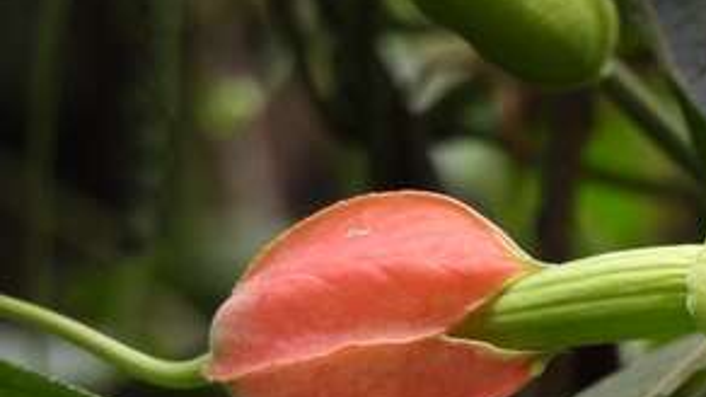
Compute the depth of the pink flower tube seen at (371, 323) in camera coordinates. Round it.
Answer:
~42 cm
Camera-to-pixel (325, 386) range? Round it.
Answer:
~42 cm
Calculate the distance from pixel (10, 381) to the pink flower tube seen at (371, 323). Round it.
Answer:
~5 cm
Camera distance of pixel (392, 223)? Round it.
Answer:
~42 cm
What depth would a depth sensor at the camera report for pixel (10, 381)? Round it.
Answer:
~39 cm
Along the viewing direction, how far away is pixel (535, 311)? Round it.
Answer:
~43 cm
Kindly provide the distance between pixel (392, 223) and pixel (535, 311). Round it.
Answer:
~2 cm
